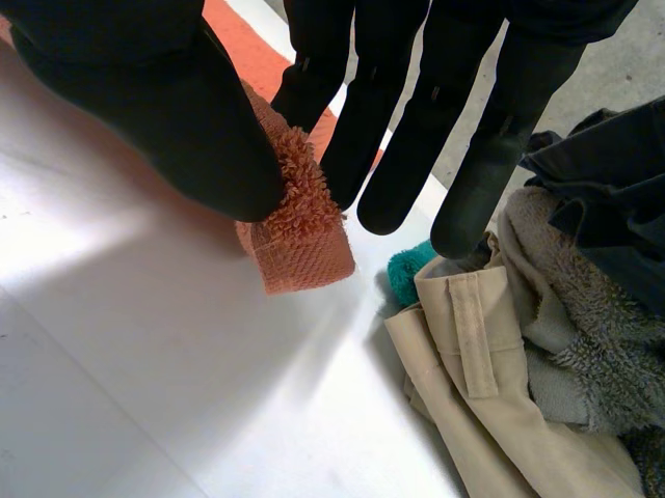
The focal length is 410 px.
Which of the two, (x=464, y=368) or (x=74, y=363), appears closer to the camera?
(x=74, y=363)

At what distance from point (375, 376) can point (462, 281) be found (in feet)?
0.237

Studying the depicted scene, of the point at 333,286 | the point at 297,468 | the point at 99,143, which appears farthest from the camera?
the point at 333,286

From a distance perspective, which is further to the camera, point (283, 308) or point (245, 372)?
point (283, 308)

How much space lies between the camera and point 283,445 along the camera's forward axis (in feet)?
0.525

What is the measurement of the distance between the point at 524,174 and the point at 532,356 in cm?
43.3

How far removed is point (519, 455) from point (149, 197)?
208 millimetres

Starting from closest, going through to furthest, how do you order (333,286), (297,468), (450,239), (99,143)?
1. (450,239)
2. (297,468)
3. (99,143)
4. (333,286)

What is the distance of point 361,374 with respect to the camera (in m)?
0.215

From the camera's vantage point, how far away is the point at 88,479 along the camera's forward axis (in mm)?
113

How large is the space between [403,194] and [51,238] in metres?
0.129

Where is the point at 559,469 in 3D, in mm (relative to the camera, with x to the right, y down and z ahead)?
(101, 98, 178)

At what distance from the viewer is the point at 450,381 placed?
0.201m

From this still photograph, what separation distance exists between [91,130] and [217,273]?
0.094m

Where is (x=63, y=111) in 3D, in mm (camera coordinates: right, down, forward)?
(-127, -64, 194)

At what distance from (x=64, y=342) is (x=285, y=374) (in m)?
0.087

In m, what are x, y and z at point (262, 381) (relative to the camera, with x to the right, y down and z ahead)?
(-0.028, 0.057, 0.173)

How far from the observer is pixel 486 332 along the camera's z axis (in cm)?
18.6

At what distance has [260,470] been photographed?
14.7cm

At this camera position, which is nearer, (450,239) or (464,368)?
(450,239)

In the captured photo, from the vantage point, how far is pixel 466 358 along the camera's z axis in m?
0.187

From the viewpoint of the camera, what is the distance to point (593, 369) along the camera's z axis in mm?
179

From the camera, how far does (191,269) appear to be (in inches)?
7.28
